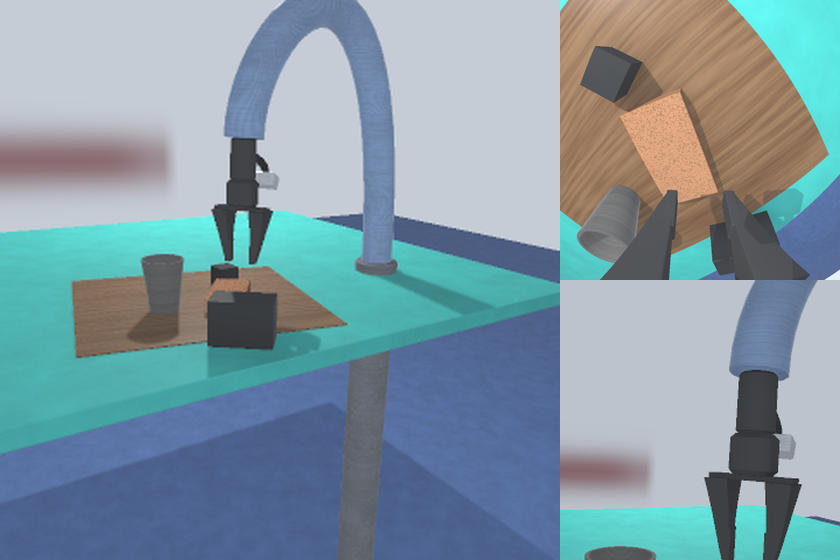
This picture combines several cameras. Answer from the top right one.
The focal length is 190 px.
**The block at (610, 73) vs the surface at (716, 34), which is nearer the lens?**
the block at (610, 73)

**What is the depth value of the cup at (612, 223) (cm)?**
16.6 centimetres

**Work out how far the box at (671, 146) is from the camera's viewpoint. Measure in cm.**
18.3 centimetres

